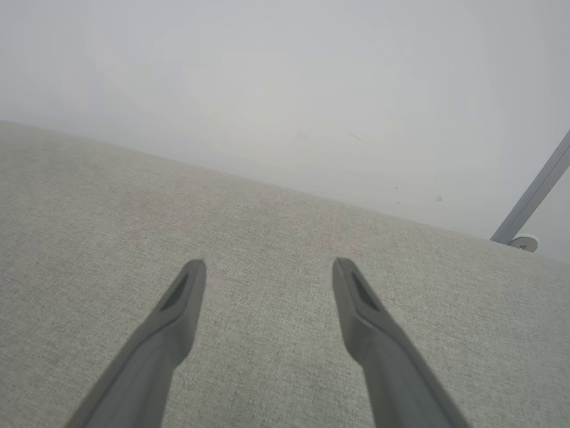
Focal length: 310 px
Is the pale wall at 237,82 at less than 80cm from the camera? Yes
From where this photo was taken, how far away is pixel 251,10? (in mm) 383mm
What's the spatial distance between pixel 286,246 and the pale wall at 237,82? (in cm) 28.8cm
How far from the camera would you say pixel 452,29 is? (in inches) 14.2in
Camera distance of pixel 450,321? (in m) 0.231m
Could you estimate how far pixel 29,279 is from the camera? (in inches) 7.7in
